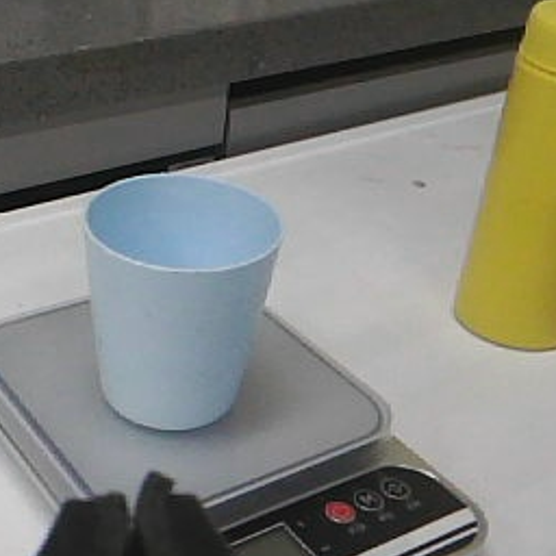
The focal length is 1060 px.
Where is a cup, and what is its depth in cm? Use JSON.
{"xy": [181, 244], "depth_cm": 44.4}
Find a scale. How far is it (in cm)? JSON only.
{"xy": [346, 526], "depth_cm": 40.9}
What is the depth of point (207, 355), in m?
0.398
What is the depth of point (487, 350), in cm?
55.2
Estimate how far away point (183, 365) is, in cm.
39.9
